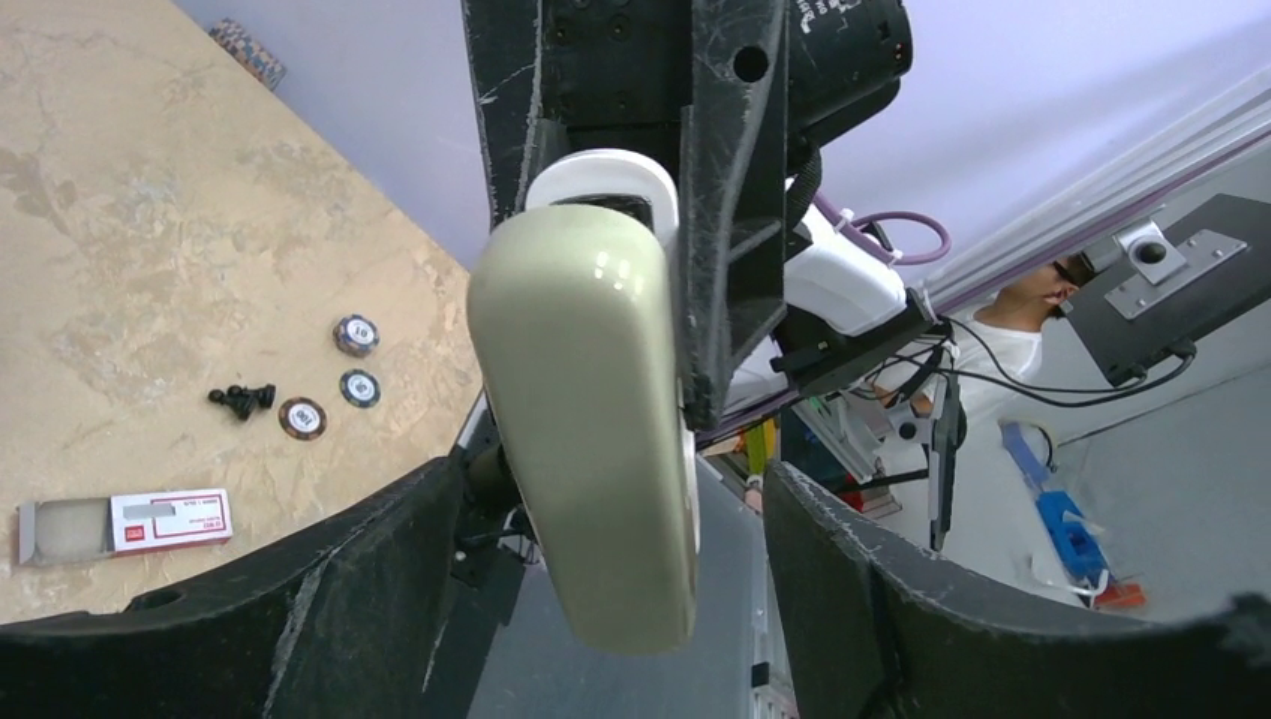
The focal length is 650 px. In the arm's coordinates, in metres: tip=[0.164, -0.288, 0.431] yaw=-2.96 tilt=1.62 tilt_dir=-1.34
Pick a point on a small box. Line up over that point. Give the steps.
Small box: at (72, 531)
Where the gripper would land: below the picture
Error right in the picture ≈ -0.074 m
Error up in the picture ≈ 0.121 m
Picture right, in the arm's axes = (cos(yaw), sin(yaw)) = (cos(-2.96), sin(-2.96)) = (-0.984, -0.181)
Picture up, in the arm's axes = (-sin(yaw), cos(yaw)) = (0.181, -0.984)
Move = error right * picture right + error up * picture up = -0.074 * (-0.984, -0.181) + 0.121 * (0.181, -0.984) = (0.095, -0.106) m
Goal = tip + move = (0.164, -0.288) + (0.095, -0.106) = (0.259, -0.394) m
Distance to move = sqrt(0.095^2 + (-0.106)^2) = 0.142 m
Lined up already (within 0.02 m)? 0.142 >= 0.02, so no
